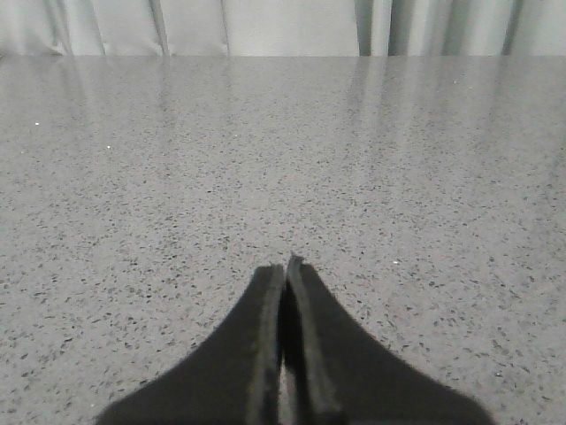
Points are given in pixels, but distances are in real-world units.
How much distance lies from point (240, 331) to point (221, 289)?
12.9cm

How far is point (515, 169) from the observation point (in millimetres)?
318

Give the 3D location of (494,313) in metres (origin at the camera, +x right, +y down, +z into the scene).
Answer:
(0.094, 0.054, 0.194)

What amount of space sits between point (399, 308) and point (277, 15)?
0.535 meters

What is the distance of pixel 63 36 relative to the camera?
2.112 feet

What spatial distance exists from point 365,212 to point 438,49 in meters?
0.513

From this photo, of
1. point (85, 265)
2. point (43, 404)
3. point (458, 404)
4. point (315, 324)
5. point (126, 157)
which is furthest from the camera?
point (126, 157)

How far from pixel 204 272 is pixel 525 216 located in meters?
0.193

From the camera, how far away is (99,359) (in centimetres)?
17.3

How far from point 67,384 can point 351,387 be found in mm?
141

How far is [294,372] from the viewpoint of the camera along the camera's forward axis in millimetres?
91

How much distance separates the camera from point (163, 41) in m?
0.637

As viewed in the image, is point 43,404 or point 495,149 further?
point 495,149

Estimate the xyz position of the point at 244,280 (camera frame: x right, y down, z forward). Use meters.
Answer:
(-0.019, 0.043, 0.213)

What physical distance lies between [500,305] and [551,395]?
46 millimetres

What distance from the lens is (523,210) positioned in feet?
0.884

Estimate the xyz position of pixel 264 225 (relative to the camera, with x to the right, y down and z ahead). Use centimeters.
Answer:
(-1.1, 1.9, 25.6)

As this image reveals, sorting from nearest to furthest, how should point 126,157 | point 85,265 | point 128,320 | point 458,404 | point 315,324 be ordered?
point 458,404 < point 315,324 < point 128,320 < point 85,265 < point 126,157

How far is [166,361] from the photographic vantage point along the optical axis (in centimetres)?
17.2

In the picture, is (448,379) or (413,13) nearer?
(448,379)

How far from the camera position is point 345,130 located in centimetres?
38.8

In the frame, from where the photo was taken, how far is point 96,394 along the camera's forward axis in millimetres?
160

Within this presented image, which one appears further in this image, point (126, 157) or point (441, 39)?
point (441, 39)
